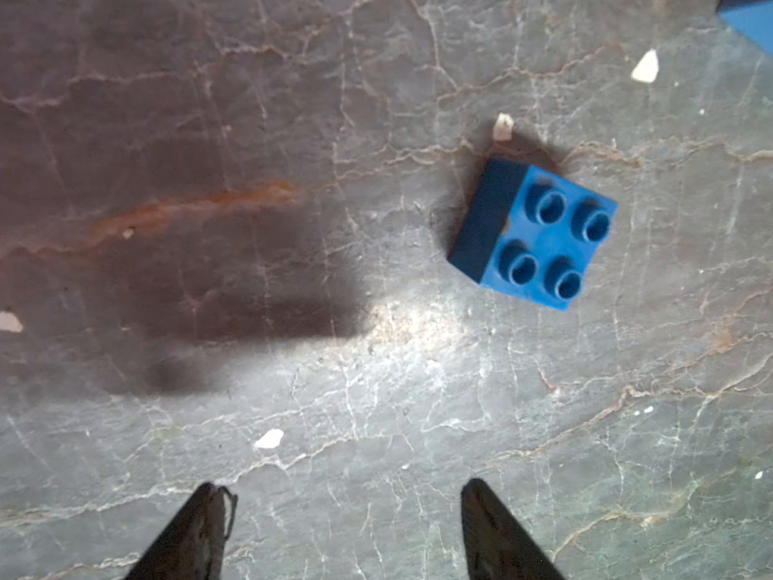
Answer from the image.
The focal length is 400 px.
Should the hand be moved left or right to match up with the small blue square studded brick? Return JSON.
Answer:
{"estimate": "right"}
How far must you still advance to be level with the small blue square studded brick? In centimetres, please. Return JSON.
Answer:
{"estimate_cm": 3.8}
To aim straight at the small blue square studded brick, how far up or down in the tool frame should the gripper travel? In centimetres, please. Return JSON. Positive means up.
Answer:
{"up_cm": 4.8}
